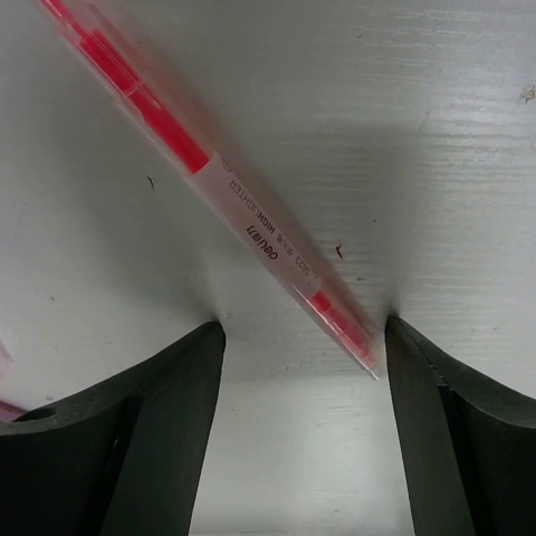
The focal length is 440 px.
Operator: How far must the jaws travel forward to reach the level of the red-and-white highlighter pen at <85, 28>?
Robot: 0.6 cm
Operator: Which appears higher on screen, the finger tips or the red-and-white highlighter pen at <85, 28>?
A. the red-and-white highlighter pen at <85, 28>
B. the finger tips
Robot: A
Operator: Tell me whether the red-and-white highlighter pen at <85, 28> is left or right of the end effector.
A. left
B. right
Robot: A
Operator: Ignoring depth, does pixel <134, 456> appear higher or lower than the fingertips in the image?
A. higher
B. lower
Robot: B
